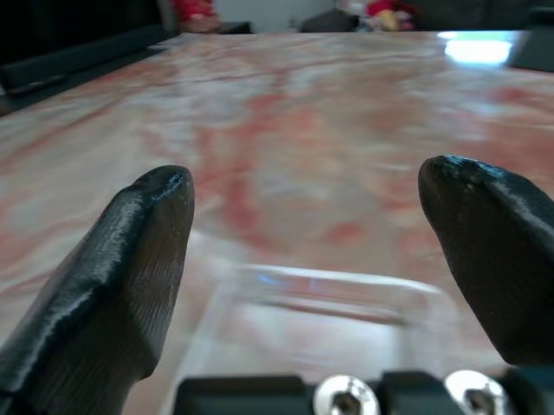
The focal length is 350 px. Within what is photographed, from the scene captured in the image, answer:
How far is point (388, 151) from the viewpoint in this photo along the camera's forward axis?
323 millimetres

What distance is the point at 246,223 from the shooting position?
25.9 cm

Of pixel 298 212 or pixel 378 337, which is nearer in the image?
pixel 378 337

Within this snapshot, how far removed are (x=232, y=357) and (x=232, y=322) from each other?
21 mm

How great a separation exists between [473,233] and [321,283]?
0.141 metres

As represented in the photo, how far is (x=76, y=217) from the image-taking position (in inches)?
11.32

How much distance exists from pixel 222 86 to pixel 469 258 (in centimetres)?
52.0

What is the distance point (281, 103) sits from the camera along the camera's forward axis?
0.454m

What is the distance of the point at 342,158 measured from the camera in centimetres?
32.2

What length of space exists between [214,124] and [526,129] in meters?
0.323

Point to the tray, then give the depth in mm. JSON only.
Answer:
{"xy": [323, 299], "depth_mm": 202}

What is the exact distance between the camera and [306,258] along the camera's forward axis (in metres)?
0.226

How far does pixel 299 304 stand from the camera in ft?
0.655

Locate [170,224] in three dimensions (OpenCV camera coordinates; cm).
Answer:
(-2.4, 0.4, 7.8)

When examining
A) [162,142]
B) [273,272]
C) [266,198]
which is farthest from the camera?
[162,142]

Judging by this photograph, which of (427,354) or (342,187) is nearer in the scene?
(427,354)

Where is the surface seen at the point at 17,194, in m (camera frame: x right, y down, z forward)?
(-0.243, -0.010, 0.328)

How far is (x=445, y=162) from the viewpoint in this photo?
0.091 m
